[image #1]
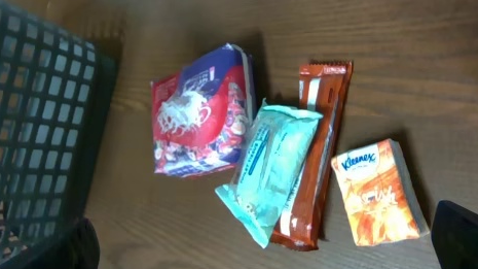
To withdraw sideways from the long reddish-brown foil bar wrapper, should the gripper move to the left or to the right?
left
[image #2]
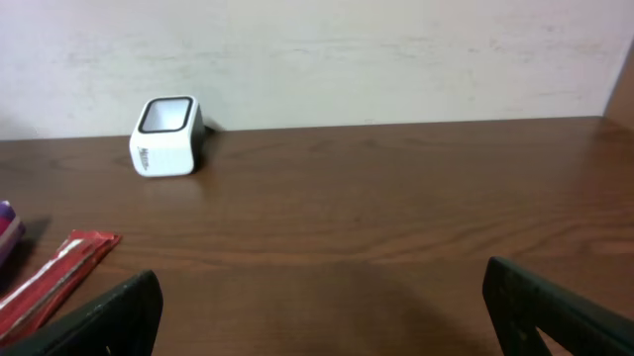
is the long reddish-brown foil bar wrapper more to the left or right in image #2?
left
